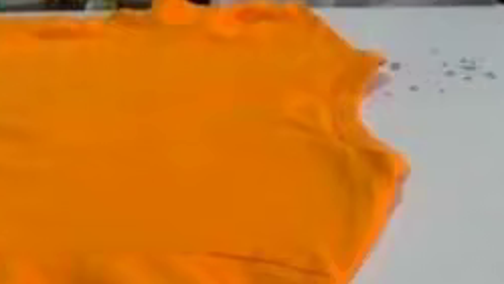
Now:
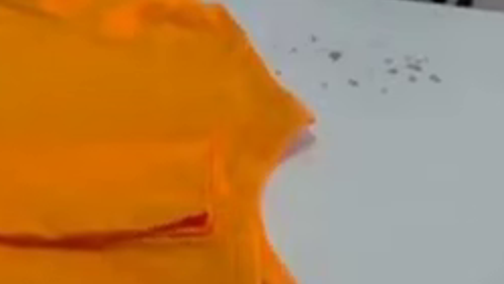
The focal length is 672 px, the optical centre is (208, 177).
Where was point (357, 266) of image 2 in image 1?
[426, 240]
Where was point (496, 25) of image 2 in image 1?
out of view
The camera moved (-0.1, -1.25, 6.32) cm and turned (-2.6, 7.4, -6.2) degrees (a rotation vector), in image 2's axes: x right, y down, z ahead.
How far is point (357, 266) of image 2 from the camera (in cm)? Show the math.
Match in image 1: (426, 240)
Lens distortion: small
Corrected for the turn = (426, 240) rotated by (2.6, -7.4, 6.2) degrees = (327, 226)
Shift in y = 226 - 266 = -40 px
Pixels from centre = 226 - 177 = 49 px
Depth = (focal length * move down - pixels from centre * move ahead) / shift = (672 * (-1.25) - 49 * 6.32) / (-40) = (-840 - 309.68) / (-40) = -1149.68 / (-40) = 28.7 cm
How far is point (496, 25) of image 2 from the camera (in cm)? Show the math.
Match in image 1: out of view, so can't triangulate
Depth ≈ 55.5 cm
